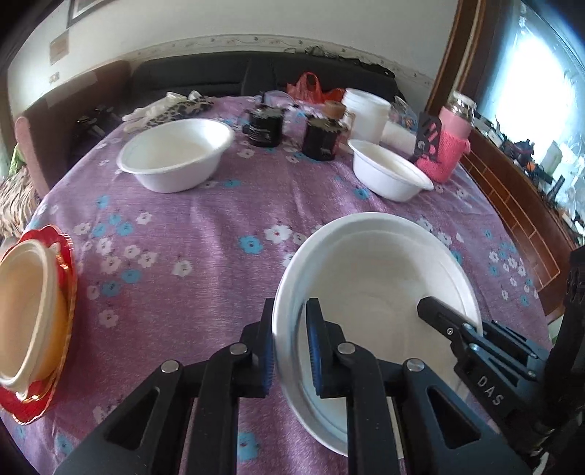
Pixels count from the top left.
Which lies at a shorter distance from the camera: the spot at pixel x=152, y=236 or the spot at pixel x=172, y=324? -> spot at pixel x=172, y=324
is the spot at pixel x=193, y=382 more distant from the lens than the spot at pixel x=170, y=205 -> no
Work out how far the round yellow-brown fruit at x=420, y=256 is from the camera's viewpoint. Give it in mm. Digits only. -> not in frame
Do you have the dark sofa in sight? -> yes
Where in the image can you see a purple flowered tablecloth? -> x=205, y=226
